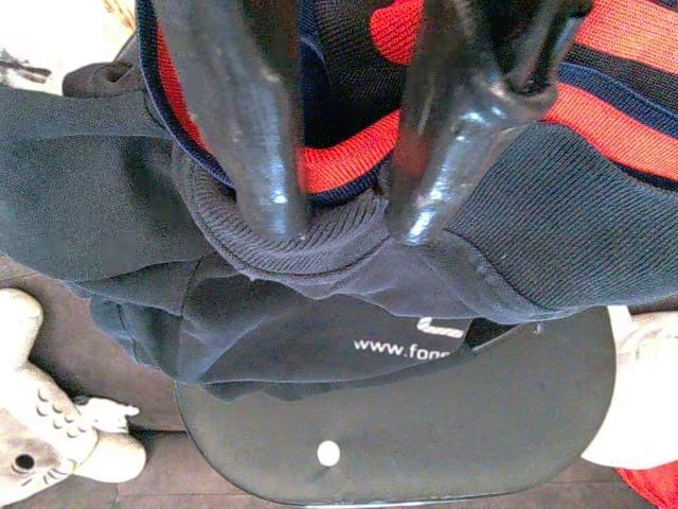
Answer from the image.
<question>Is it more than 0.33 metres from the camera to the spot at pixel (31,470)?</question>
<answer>yes</answer>
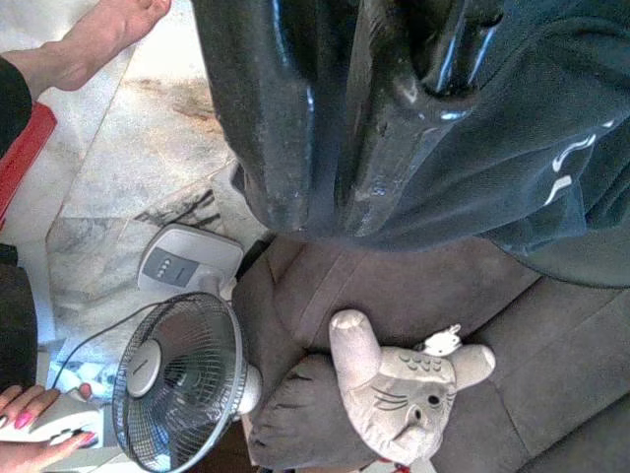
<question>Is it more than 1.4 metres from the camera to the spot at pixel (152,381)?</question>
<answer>no</answer>
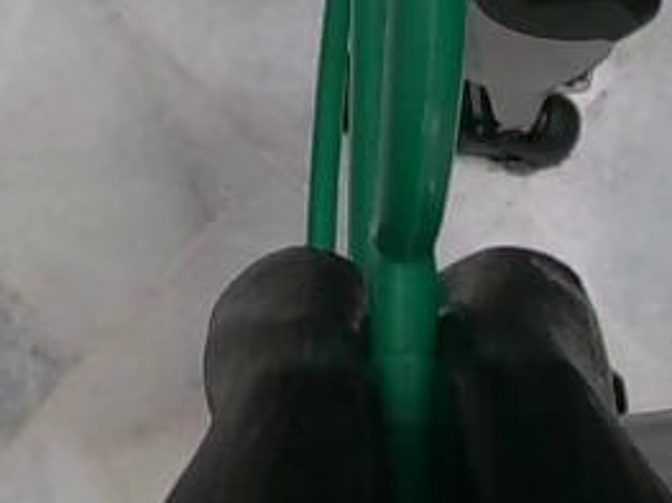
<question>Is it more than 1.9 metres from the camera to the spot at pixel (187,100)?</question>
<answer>no</answer>
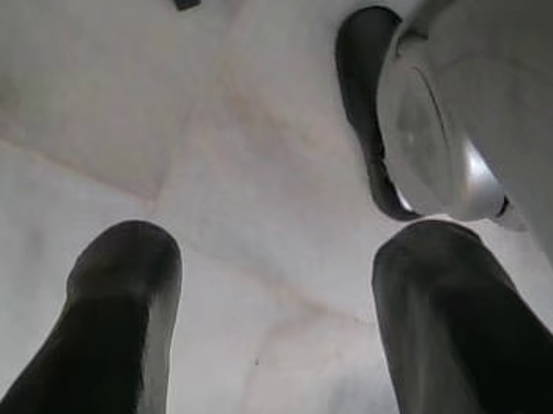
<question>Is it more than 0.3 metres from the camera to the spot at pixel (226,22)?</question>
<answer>yes</answer>
